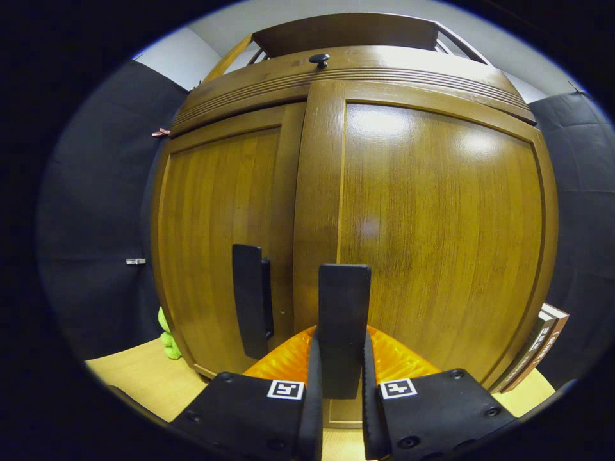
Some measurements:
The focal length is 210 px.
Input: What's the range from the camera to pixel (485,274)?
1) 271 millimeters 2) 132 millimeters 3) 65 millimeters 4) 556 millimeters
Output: 2
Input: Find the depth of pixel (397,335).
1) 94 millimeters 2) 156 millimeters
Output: 2
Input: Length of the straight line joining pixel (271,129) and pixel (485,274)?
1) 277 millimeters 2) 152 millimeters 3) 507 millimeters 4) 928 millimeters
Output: 1
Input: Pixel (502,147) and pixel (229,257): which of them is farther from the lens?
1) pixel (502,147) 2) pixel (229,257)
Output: 2
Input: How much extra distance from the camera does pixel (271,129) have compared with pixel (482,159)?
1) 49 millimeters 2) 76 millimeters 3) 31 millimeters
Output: 2
